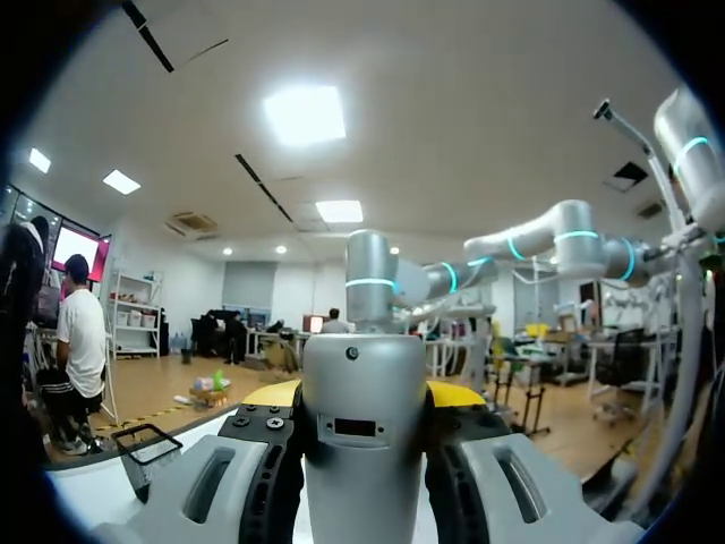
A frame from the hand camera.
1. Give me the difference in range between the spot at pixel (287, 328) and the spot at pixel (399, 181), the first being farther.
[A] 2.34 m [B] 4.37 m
[A]
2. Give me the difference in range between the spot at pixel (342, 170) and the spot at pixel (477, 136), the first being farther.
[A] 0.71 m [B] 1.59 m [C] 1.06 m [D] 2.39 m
[A]
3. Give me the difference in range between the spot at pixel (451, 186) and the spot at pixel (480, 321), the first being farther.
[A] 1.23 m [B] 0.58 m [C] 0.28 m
[B]
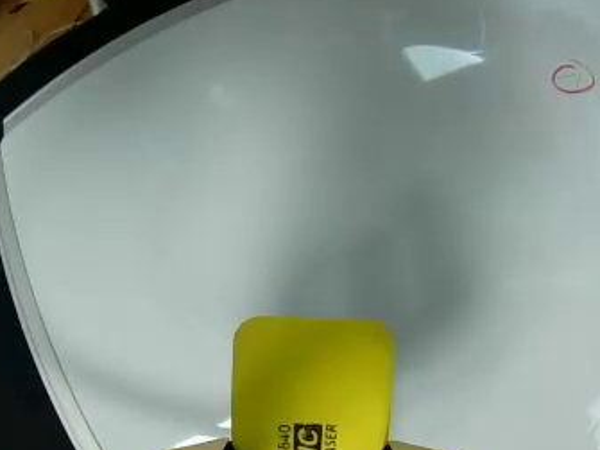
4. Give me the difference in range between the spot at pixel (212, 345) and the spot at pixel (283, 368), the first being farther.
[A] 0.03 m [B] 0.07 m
[B]
